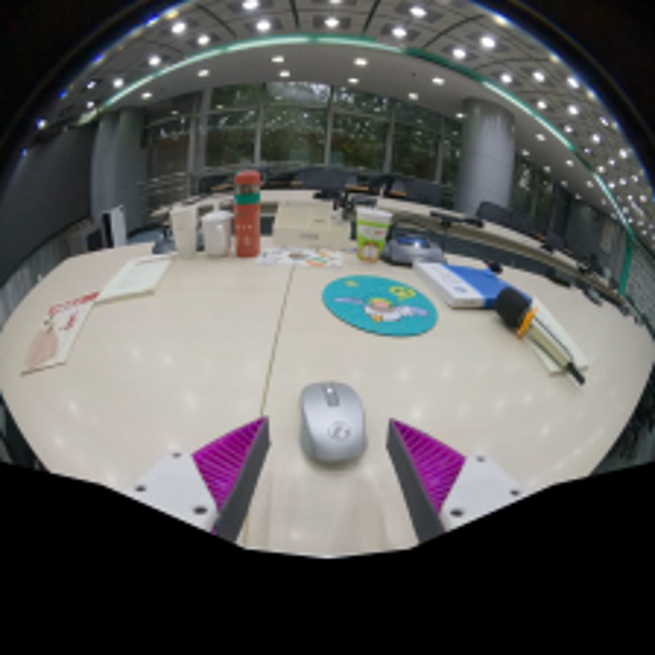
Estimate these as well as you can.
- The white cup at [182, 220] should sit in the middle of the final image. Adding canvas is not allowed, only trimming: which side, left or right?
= right
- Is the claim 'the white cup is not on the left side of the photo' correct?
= no
